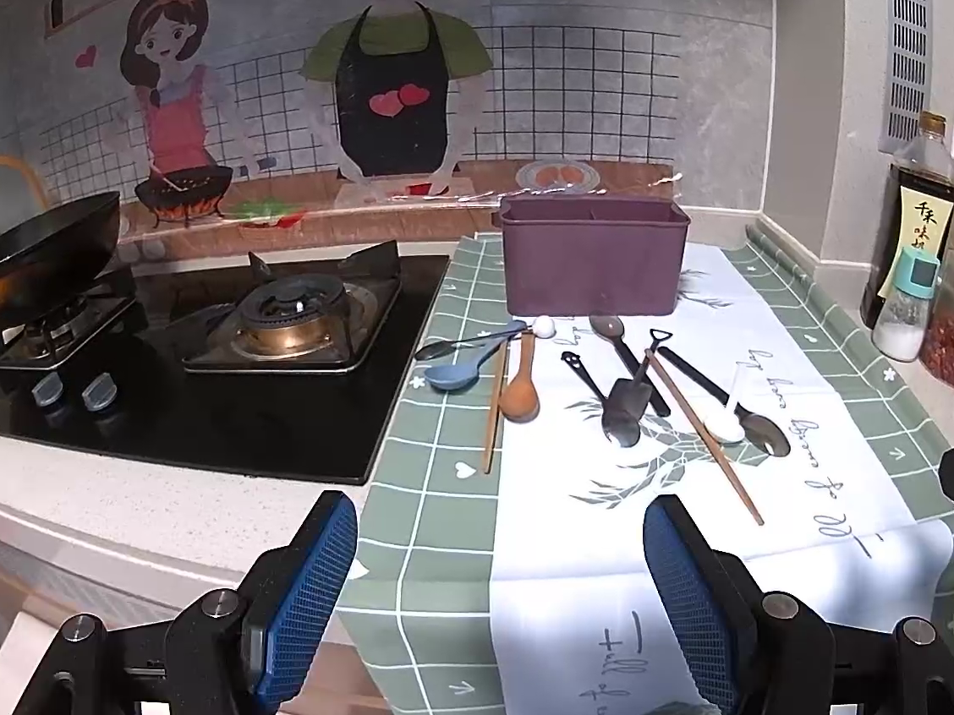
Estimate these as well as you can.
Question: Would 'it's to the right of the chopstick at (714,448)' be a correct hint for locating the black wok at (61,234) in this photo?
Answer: No.

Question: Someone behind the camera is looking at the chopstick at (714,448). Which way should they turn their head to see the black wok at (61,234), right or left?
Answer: Left.

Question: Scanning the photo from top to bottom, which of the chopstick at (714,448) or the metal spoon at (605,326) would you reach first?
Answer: The metal spoon.

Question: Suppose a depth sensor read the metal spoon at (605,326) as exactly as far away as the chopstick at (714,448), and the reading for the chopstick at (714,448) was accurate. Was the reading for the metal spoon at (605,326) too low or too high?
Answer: Too low.

